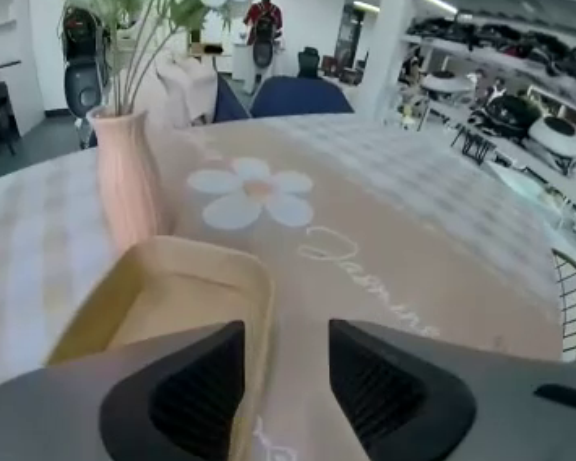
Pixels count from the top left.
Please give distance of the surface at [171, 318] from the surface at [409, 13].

Approximately 253.3 centimeters

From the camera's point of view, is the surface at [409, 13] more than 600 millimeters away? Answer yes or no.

Yes

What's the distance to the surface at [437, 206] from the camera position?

Approximately 36.9 centimeters

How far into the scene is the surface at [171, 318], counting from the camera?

Approximately 17.3 centimeters

